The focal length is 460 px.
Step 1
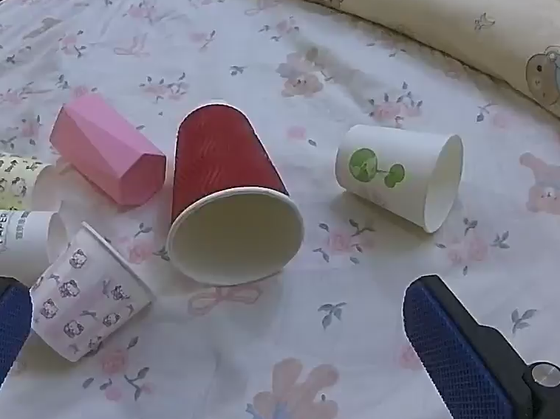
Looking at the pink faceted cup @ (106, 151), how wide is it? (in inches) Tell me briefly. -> roughly 2.3 in
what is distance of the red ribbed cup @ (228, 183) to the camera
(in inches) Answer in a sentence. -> The red ribbed cup @ (228, 183) sits about 10.3 in away.
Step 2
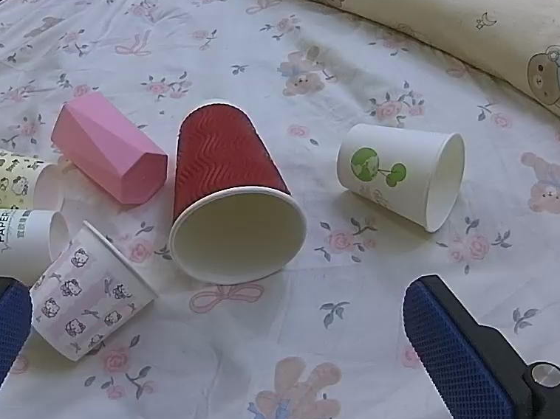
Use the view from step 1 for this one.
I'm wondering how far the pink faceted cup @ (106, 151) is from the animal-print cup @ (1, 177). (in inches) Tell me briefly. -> Around 3.4 in.
